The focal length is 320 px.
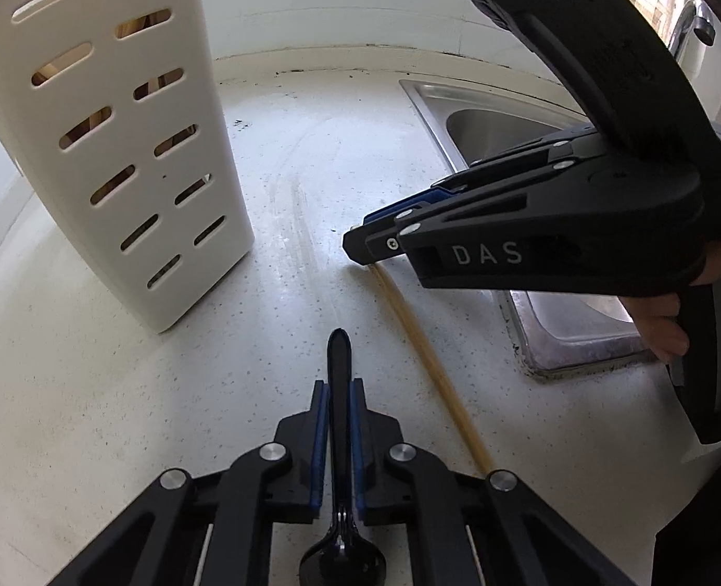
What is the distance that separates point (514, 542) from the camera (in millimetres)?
45

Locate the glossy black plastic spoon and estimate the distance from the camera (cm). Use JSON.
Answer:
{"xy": [342, 564], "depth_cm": 6.8}

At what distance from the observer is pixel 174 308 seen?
0.424ft

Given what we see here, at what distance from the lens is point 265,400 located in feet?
0.404

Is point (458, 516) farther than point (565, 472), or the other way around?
point (565, 472)

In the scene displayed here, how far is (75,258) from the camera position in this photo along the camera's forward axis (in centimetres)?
16.3

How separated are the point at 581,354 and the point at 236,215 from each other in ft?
0.611

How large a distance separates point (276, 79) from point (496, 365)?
0.416 m

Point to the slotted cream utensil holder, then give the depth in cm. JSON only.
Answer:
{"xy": [108, 137], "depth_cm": 6.6}

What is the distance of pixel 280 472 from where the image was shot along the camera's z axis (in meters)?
0.072

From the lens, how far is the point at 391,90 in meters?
0.325

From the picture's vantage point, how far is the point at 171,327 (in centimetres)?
13.9

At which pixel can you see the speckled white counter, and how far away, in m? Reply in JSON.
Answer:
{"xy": [139, 408], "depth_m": 0.114}

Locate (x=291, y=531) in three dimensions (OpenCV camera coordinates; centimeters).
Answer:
(-2.5, 8.8, 9.3)

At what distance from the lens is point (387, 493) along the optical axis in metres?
0.067

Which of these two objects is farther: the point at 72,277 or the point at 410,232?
the point at 72,277

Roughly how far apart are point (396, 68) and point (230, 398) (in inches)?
18.34

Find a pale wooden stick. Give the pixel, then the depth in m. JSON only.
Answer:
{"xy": [425, 351], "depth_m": 0.138}

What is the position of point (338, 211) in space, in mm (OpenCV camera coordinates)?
(-13, -49, 189)

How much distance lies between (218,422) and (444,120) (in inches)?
13.41

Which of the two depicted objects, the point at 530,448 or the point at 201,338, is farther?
the point at 201,338
